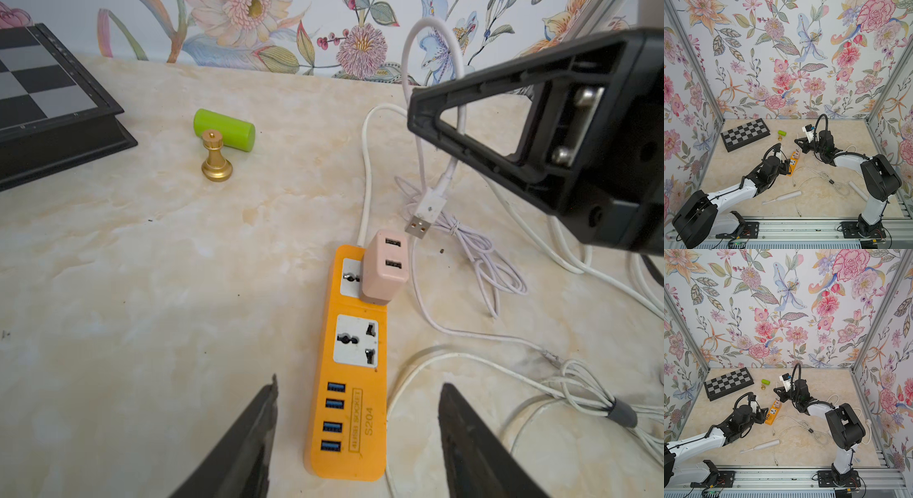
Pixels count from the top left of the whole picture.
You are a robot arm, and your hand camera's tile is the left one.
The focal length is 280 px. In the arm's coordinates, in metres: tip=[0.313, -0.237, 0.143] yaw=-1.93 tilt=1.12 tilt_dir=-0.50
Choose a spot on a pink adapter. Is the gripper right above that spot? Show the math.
Pink adapter: at (385, 269)
Where the gripper would land: (316, 428)
Error right in the picture ≈ 0.035 m
Error up in the picture ≈ 0.087 m
Picture right, in the arm's axes = (cos(yaw), sin(yaw)) = (cos(-1.93), sin(-1.93)) = (-0.352, -0.936)
Picture up, in the arm's axes = (-sin(yaw), cos(yaw)) = (0.936, -0.352)
Move = error right × picture right + error up × picture up = 0.035 × (-0.352, -0.936) + 0.087 × (0.936, -0.352) = (0.069, -0.063) m
New position = tip + move = (0.313, -0.237) + (0.069, -0.063) = (0.382, -0.300) m
Distance to move = √(0.069² + (-0.063)²) = 0.093 m
Lined up (within 0.02 m)? 0.093 ≥ 0.02, so no
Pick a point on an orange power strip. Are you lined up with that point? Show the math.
Orange power strip: at (375, 431)
Where the gripper would land: (316, 428)
Error right in the picture ≈ 0.038 m
Error up in the picture ≈ -0.001 m
Picture right, in the arm's axes = (cos(yaw), sin(yaw)) = (cos(-1.93), sin(-1.93)) = (-0.352, -0.936)
Picture up, in the arm's axes = (-sin(yaw), cos(yaw)) = (0.936, -0.352)
Move = error right × picture right + error up × picture up = 0.038 × (-0.352, -0.936) + (-0.001) × (0.936, -0.352) = (-0.014, -0.035) m
New position = tip + move = (0.313, -0.237) + (-0.014, -0.035) = (0.299, -0.272) m
Distance to move = √((-0.014)² + (-0.035)²) = 0.038 m
Lined up (within 0.02 m)? 0.038 ≥ 0.02, so no
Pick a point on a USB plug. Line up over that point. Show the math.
USB plug: at (420, 219)
Where the gripper would land: (316, 428)
Error right in the picture ≈ 0.035 m
Error up in the picture ≈ 0.084 m
Picture right, in the arm's axes = (cos(yaw), sin(yaw)) = (cos(-1.93), sin(-1.93)) = (-0.352, -0.936)
Picture up, in the arm's axes = (-sin(yaw), cos(yaw)) = (0.936, -0.352)
Move = error right × picture right + error up × picture up = 0.035 × (-0.352, -0.936) + 0.084 × (0.936, -0.352) = (0.066, -0.062) m
New position = tip + move = (0.313, -0.237) + (0.066, -0.062) = (0.379, -0.299) m
Distance to move = √(0.066² + (-0.062)²) = 0.091 m
Already lined up (within 0.02 m)? 0.091 ≥ 0.02, so no
